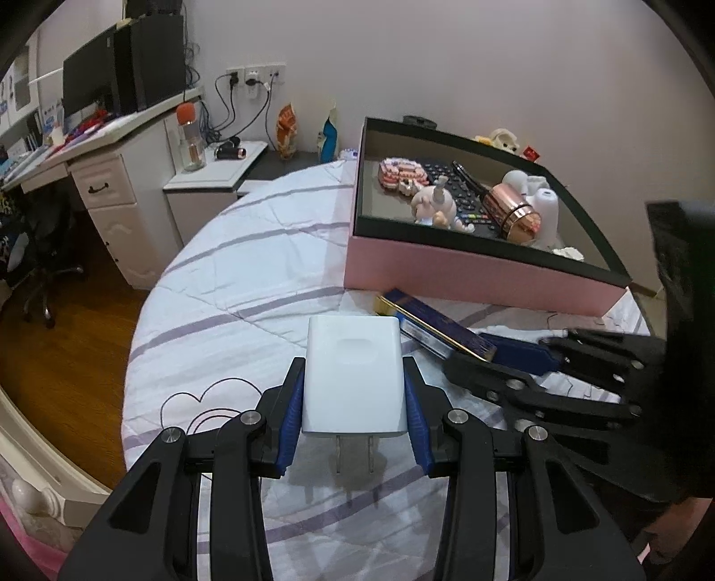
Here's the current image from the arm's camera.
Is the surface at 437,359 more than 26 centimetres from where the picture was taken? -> No.
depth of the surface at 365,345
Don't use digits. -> Eleven centimetres.
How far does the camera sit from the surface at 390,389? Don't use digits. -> Ten centimetres.
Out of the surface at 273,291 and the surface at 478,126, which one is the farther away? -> The surface at 478,126.
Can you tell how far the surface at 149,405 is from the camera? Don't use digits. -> Twelve centimetres.
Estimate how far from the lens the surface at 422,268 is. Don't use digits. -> Seventeen centimetres.
